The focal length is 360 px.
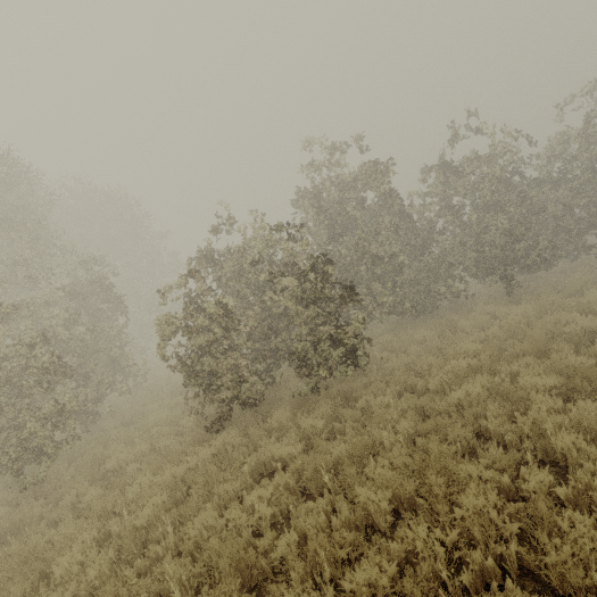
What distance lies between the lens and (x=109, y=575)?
480cm

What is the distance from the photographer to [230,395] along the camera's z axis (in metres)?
8.22

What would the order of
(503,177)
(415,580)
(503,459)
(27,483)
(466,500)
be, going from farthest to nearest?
(503,177) > (27,483) > (503,459) > (466,500) > (415,580)

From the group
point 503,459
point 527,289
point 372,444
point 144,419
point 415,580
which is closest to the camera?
point 415,580

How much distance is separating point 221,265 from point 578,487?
8.77 m

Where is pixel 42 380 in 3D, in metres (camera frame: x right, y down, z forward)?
(-6.14, 1.98, 8.50)

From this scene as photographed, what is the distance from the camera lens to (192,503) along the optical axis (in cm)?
561

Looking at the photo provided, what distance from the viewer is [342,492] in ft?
16.7

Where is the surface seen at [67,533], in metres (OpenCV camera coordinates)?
(-3.55, 3.63, 5.35)

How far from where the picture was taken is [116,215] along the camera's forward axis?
28797 millimetres

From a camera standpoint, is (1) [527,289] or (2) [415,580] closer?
(2) [415,580]

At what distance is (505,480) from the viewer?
4.48m

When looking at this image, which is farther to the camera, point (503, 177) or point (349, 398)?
point (503, 177)

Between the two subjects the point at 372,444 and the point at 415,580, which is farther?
the point at 372,444

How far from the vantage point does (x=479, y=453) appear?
17.0ft

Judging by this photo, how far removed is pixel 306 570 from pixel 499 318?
36.1 feet

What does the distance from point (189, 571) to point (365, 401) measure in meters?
4.70

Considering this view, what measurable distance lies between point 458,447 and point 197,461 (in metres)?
4.86

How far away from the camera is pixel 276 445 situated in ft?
22.8

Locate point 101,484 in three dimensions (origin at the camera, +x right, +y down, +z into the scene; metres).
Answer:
(-4.25, 4.03, 7.57)

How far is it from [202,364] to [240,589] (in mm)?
5283

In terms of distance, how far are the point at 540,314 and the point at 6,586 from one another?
13.2 metres

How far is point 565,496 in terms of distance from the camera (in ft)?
13.3
